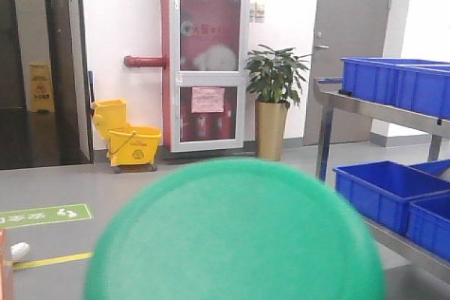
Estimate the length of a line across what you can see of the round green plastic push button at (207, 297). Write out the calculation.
Actual size ~ 4.7 cm
Opposite edges: (85, 297), (383, 297)
Size in pixels = 383 - 85 = 298 px
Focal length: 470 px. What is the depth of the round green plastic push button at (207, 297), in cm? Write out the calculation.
Depth = focal length * actual size / size in pixels = 470 * 4.7 / 298 = 7.4 cm
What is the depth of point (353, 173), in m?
2.298
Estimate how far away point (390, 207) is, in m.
1.941
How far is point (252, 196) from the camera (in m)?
0.084
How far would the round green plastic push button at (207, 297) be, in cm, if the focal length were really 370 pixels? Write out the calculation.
Depth = focal length * actual size / size in pixels = 370 * 4.7 / 298 = 5.8 cm
